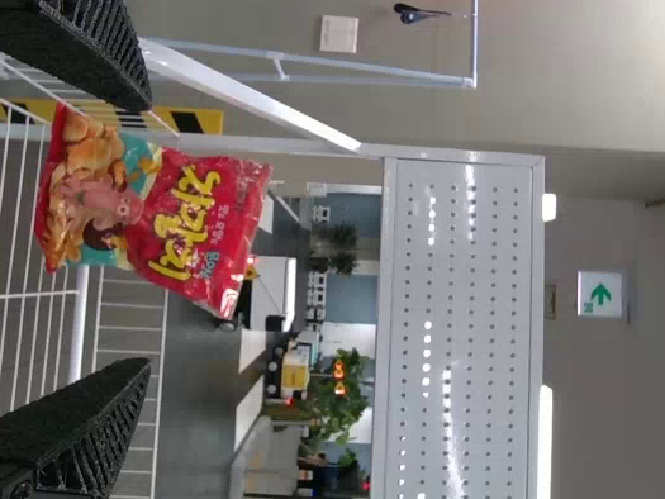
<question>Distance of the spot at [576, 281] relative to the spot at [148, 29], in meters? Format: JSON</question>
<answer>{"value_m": 2.17}</answer>
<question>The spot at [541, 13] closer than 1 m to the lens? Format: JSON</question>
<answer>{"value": false}</answer>
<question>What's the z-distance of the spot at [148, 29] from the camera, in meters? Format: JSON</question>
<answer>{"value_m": 1.64}</answer>
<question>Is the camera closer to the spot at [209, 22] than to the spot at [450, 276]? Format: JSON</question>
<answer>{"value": false}</answer>
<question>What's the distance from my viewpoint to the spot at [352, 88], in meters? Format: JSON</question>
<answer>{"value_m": 1.60}</answer>
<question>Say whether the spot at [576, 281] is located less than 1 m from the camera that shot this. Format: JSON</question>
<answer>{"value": false}</answer>
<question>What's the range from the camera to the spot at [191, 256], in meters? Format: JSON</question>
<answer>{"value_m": 0.52}</answer>
